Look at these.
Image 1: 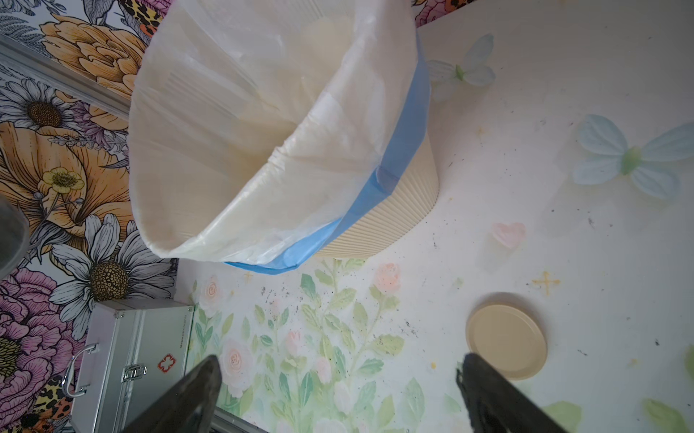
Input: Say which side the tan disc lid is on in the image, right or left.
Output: right
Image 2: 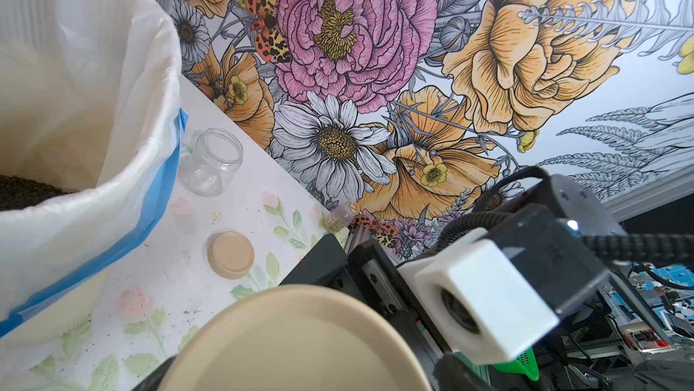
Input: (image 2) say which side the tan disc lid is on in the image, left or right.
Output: left
